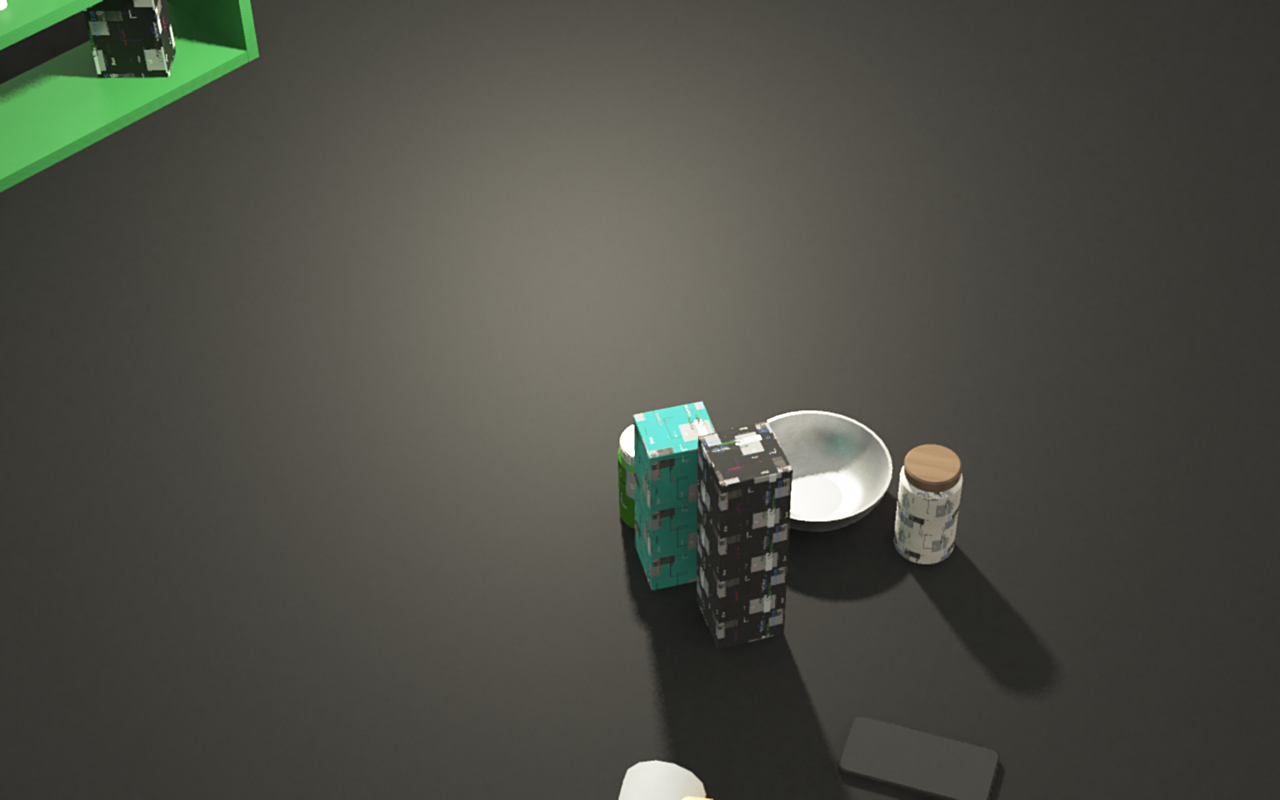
Q1. How far back from the lens is the box @ (742, 533)? Answer in m.
A1. 1.97 m

Q2. Let me know the depth of the jar @ (928, 504). Answer in m.
A2. 2.09 m

Q3. Of the two, the spot at (645, 768) and the spot at (1172, 446), which one is farther back?
A3. The spot at (1172, 446)

Q4. What distance separates the bowl @ (831, 468) from the camera? Answer in m.
A4. 2.25 m

Q5. How far into the scene is the spot at (206, 45), counting from the camera? Answer in m.
A5. 2.84 m

Q6. How far is the jar @ (928, 504) to the bowl @ (831, 468)? Answer in m.
A6. 0.18 m

Q7. Camera-wise, the spot at (735, 558) or the spot at (307, 182), which is closer?
A7. The spot at (735, 558)

